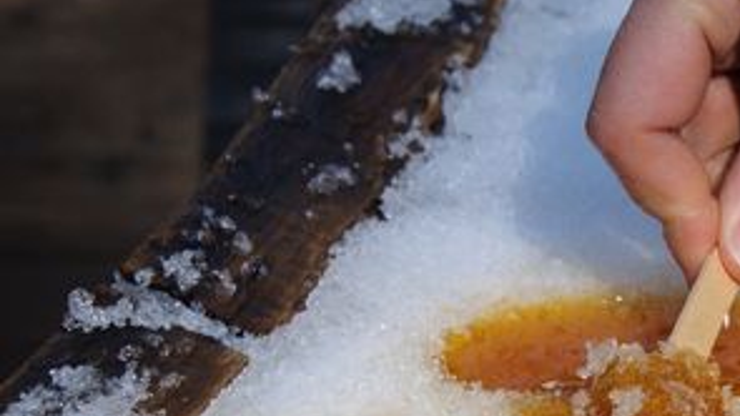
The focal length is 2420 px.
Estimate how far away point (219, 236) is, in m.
0.708
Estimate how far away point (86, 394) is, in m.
0.651
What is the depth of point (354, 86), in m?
0.770
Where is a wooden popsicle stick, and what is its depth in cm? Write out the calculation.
Pixel: (706, 309)
Opposite edges: (688, 349), (718, 254)
Size in pixels = √((718 - 688)² + (349 - 254)²) = 100 px
Real size ≈ 2.7 cm
Depth = focal length × real size / size in pixels = 2420 × 2.7 / 100 = 65.3 cm
